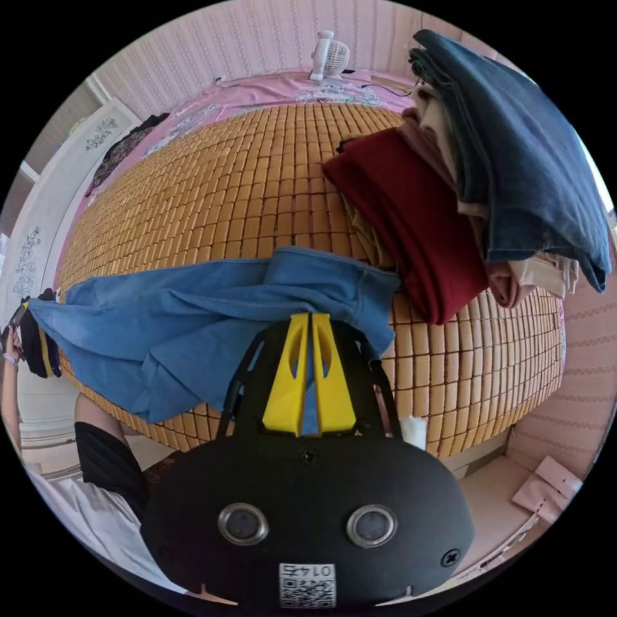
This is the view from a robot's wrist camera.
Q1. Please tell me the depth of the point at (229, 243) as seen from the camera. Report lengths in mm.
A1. 277 mm.

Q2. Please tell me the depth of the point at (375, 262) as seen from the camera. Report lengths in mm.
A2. 248 mm.

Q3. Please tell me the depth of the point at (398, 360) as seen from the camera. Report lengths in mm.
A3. 238 mm.

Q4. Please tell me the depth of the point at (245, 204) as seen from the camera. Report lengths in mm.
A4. 291 mm.

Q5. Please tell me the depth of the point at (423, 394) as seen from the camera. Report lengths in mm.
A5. 226 mm.

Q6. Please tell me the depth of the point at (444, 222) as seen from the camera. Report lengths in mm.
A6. 161 mm.

